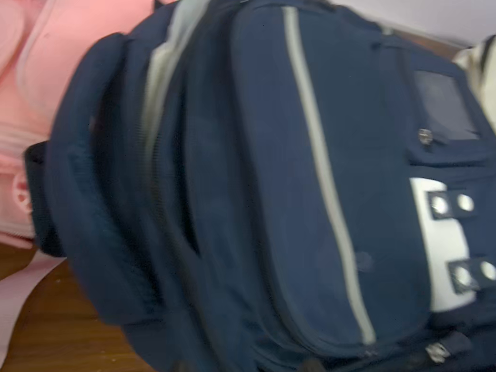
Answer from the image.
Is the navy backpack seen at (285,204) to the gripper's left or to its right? Right
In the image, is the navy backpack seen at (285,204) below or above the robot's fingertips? Above
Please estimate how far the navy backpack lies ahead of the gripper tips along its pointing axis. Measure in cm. 7.4 cm
